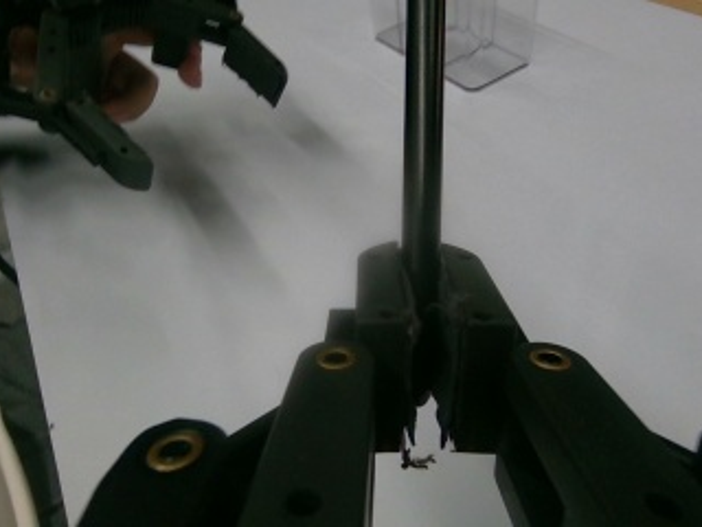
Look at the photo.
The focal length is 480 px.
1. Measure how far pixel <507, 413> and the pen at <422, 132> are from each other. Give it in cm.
5.5 centimeters.
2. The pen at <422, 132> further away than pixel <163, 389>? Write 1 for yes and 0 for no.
0
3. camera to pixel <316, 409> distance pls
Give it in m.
0.064 meters.
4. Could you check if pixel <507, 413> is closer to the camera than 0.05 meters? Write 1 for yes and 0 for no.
0
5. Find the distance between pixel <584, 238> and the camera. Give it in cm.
23.8 centimeters.
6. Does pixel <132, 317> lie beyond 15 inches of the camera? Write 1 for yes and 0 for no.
0
